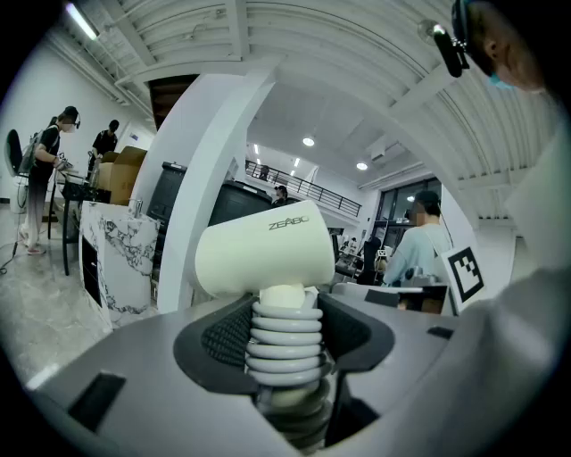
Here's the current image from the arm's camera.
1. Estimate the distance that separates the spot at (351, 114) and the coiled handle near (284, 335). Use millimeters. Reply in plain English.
Straight-line distance, the spot at (351, 114) to the coiled handle near (284, 335): 5756 mm.
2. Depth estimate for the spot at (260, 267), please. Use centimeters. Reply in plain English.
The estimated depth of the spot at (260, 267) from the camera is 8.7 cm.
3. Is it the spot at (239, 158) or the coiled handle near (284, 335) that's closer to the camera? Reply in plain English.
Weighing the spot at (239, 158) against the coiled handle near (284, 335) for camera distance, the nearer is the coiled handle near (284, 335).
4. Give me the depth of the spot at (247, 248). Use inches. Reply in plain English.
The range from the camera to the spot at (247, 248) is 3.5 in.
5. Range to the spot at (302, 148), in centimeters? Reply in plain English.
The camera sees the spot at (302, 148) at a depth of 585.4 cm.
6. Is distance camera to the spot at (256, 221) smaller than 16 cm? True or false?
true
